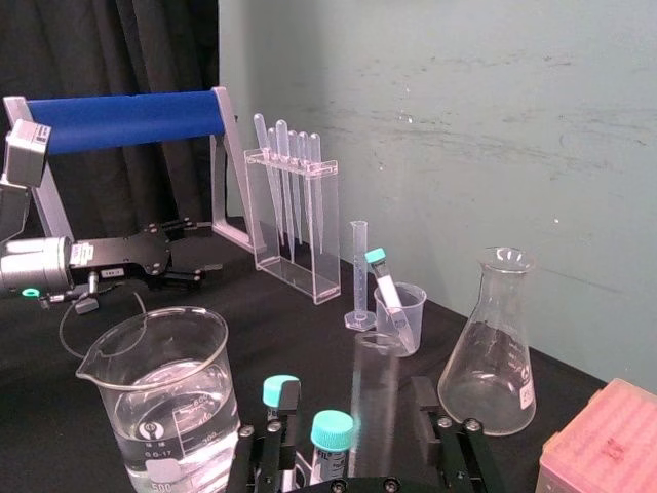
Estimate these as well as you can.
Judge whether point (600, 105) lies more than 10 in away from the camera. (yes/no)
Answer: Yes
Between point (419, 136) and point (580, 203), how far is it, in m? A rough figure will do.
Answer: Around 0.33 m, point to point.
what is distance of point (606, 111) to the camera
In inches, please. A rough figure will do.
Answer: Point (606, 111) sits about 22 in away.
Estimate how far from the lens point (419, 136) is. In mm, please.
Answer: Somewhere near 815 mm.
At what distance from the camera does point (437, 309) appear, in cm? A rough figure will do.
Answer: Roughly 53 cm.
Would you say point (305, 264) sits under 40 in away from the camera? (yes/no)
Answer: Yes
